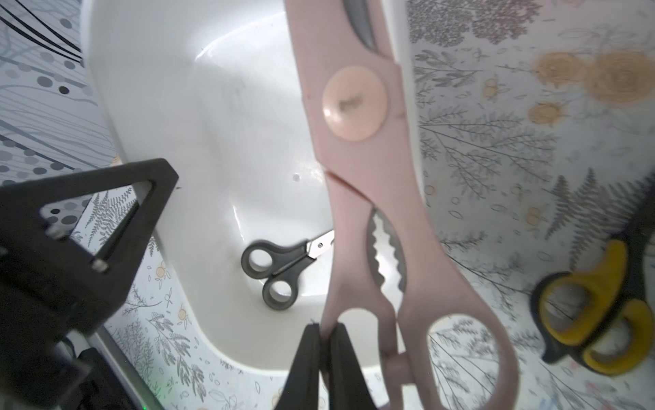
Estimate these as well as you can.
Measured from the camera, the storage box at (148, 88) is 0.147 m away.
Measured from the camera, point (118, 150) is 0.132 m away.
Measured from the camera, point (246, 166) is 0.196 m away.
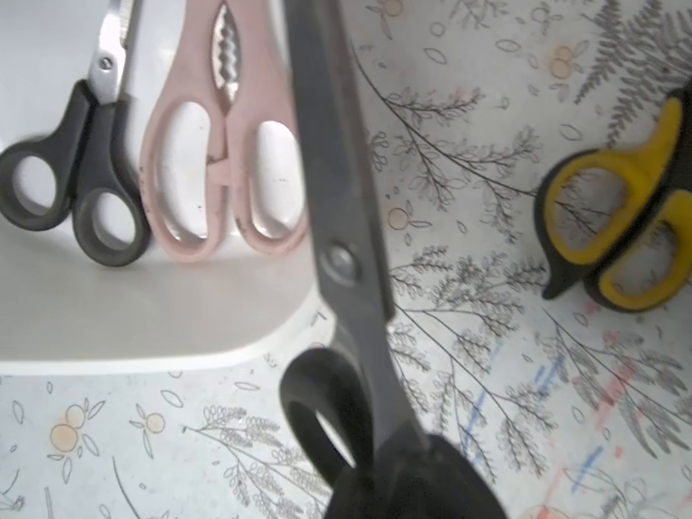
Measured from the camera, point (687, 445) is 0.184 m away.
Measured from the camera, point (172, 277) is 0.199 m away.
Measured from the camera, point (193, 377) is 0.217 m away.
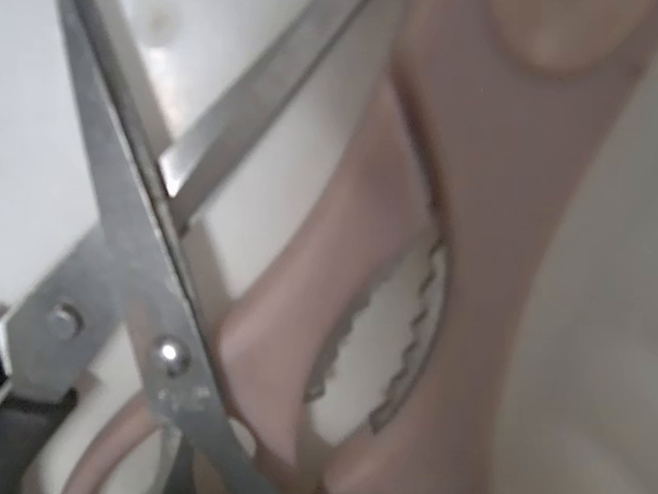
Measured from the camera, point (77, 286) is 0.075 m away.
Measured from the camera, the topmost black-handled scissors at (173, 368) is 0.075 m away.
Measured from the camera, point (285, 133) is 0.081 m away.
